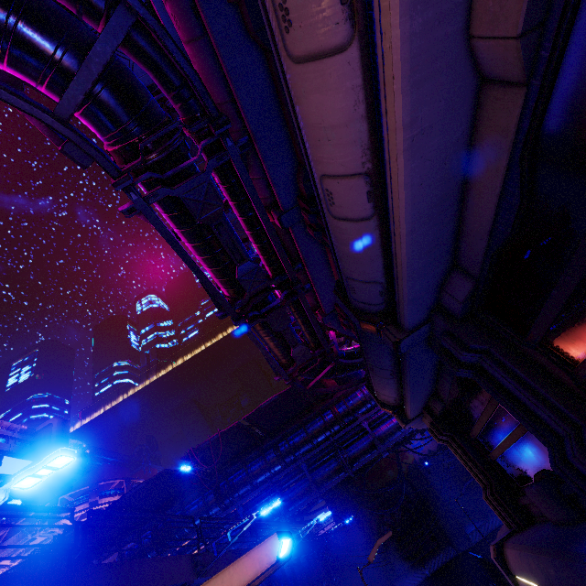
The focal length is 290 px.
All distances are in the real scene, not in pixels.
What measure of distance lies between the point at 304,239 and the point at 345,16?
6.65 meters

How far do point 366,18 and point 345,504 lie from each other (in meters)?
35.5

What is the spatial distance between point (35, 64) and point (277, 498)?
1216cm

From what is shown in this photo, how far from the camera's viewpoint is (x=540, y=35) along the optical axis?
1913mm

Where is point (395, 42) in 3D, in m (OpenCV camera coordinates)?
(0.68, -1.66, 1.95)

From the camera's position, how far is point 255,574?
1874 mm

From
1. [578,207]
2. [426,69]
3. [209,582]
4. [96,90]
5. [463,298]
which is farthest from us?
[96,90]

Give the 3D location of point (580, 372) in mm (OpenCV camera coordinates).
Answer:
(3165, 871, 3221)

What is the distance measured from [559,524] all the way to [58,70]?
11198 millimetres

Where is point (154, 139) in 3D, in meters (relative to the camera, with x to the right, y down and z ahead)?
(-2.57, -2.84, 5.42)

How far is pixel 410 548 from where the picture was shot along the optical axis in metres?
24.4

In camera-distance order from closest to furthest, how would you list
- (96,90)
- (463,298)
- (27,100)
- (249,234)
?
(463,298), (27,100), (96,90), (249,234)

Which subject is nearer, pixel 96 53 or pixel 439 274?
pixel 439 274

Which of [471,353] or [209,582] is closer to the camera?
[209,582]

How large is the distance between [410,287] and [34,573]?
8.57m

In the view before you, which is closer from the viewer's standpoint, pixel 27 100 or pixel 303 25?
pixel 303 25

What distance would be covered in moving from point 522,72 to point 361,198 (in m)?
1.59

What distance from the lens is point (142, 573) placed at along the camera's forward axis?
755cm

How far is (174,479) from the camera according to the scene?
63.7 ft

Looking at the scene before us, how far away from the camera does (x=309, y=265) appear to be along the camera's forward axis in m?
9.56

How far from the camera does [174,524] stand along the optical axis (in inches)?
795

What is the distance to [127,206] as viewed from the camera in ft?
19.3

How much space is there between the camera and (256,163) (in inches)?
287
